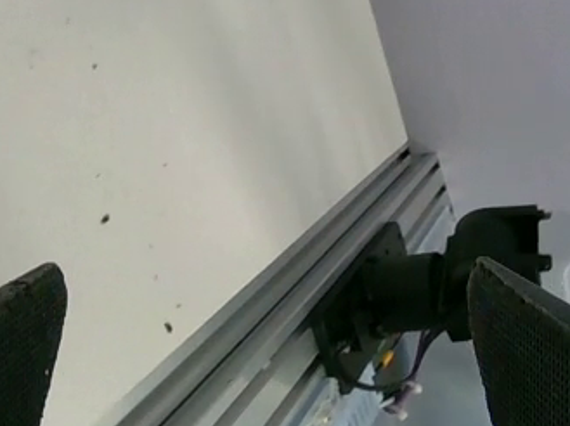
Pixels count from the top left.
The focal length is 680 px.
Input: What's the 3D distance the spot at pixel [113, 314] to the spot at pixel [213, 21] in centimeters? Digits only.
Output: 22
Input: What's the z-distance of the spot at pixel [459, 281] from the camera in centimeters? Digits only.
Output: 50
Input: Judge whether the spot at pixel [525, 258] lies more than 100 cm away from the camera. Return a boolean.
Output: False
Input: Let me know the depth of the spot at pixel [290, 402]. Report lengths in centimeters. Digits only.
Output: 46
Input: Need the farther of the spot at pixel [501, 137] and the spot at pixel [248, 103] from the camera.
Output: spot at pixel [501, 137]
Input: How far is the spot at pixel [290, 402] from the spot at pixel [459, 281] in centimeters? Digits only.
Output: 15
